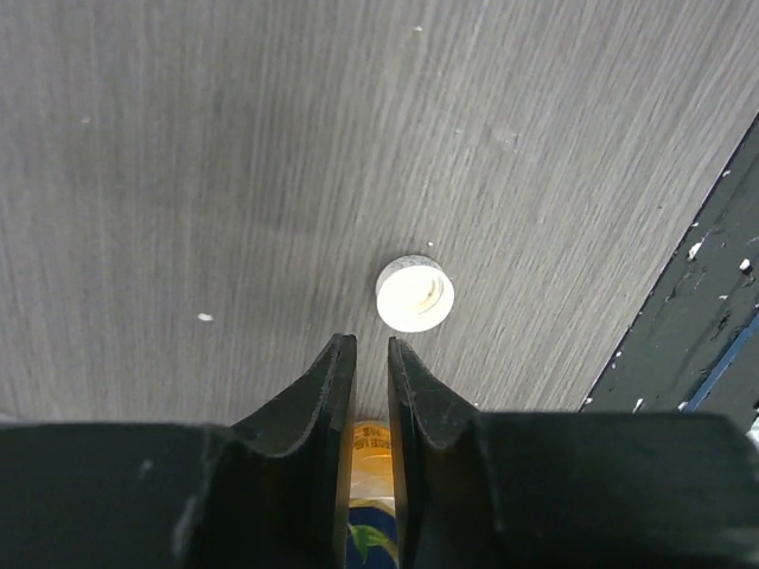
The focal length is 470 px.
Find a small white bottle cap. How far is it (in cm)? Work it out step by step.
Location: (415, 291)
Edge pixels: (377, 296), (453, 290)
Apparent size = sqrt((453 - 377)^2 + (296 - 290)^2) = 76 px
Real size ≈ 3.0 cm
Depth = focal length * real size / apparent size = 470 * 3.0 / 76 = 18.6 cm
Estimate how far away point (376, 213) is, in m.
0.177
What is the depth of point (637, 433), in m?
0.041
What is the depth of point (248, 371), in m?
0.207
